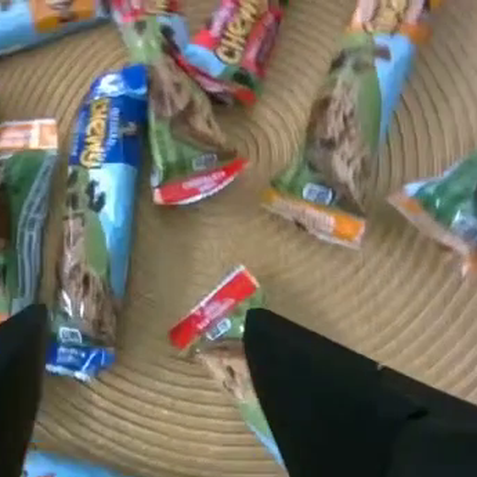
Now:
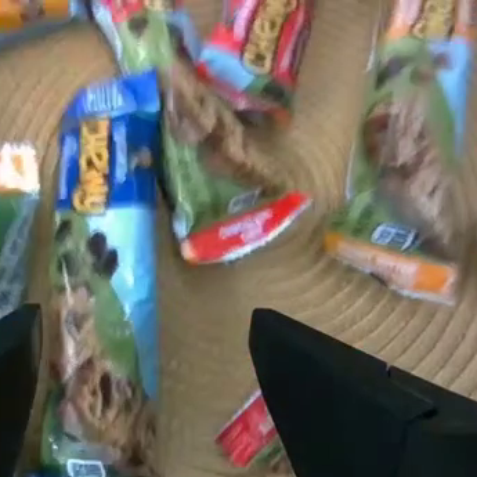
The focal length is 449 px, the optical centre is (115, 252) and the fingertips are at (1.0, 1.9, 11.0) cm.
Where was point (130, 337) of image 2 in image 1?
[106, 252]
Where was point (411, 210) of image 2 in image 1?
[333, 174]
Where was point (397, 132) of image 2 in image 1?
[333, 111]
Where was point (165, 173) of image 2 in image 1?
[148, 139]
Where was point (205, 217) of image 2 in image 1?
[172, 173]
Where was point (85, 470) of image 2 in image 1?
[69, 335]
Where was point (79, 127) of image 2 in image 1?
[90, 104]
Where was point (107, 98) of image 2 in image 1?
[111, 83]
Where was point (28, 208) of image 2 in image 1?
[49, 161]
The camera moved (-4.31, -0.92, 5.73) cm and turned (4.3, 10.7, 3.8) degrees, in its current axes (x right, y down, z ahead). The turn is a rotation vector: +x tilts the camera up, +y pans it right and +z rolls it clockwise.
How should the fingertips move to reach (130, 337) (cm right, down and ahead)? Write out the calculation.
Match in image 1: (106, 252)
Lens distortion: small
Without the rotation = (106, 252) rotated by (-4.3, -10.7, -3.8) degrees = (22, 290)
Disparity in x = 22 - 130 = -108 px
Pixels from centre = 22 - 115 = -93 px
Depth = (focal length * move right - pixels from centre * move ahead) / disparity = (449 * (-4.31) - (-93) * 5.73) / (-108) = (-1935.19 - (-532.89)) / (-108) = -1402.3 / (-108) = 13.0 cm
Right of the camera = (x - centre x) * depth / focal length = (130 - 115) * 13.0 / 449 = 0.4 cm
Down from the camera = (y - centre y) * depth / focal length = (337 - 252) * 13.0 / 449 = 2.5 cm
From the fingertips = (right, down, depth) - fingertips = (0.4, 2.5, 13.0) - (1.0, 1.9, 11.0) = (-0.6, 0.6, 2.0) cm
Would closing now pinch that exact spot? no
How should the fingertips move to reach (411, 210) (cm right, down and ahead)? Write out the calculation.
Match in image 1: (333, 174)
Lens distortion: small
Without the rotation = (333, 174) rotated by (-4.3, -10.7, -3.8) degrees = (231, 202)
Disparity in x = 231 - 411 = -180 px
Pixels from centre = 231 - 115 = 116 px
Depth = (focal length * move right - pixels from centre * move ahead) / disparity = (449 * (-4.31) - 116 * 5.73) / (-180) = (-1935.19 - 664.68) / (-180) = -2599.87 / (-180) = 14.4 cm
Right of the camera = (x - centre x) * depth / focal length = (411 - 115) * 14.4 / 449 = 9.5 cm
Down from the camera = (y - centre y) * depth / focal length = (210 - 252) * 14.4 / 449 = -1.3 cm
From the fingertips = (right, down, depth) - fingertips = (9.5, -1.3, 14.4) - (1.0, 1.9, 11.0) = (8.5, -3.2, 3.4) cm
Would closing now pinch that exact spot? no
